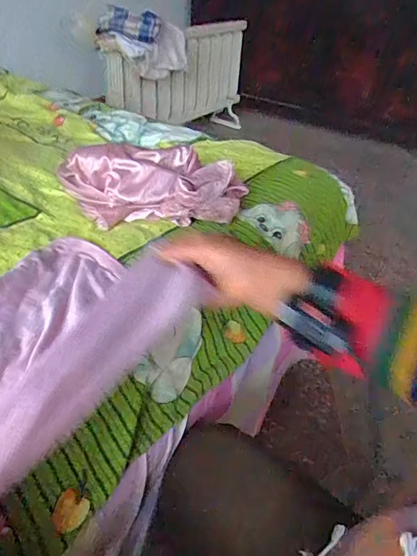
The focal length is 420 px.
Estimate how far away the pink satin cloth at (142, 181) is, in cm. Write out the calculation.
Opposite edges: (66, 190), (243, 184)
Physical size ≈ 31.2 cm
Apparent size = sqrt((243 - 66)^2 + (190 - 184)^2) = 177 px
Depth = focal length * physical size / apparent size = 420 * 31.2 / 177 = 74.0 cm
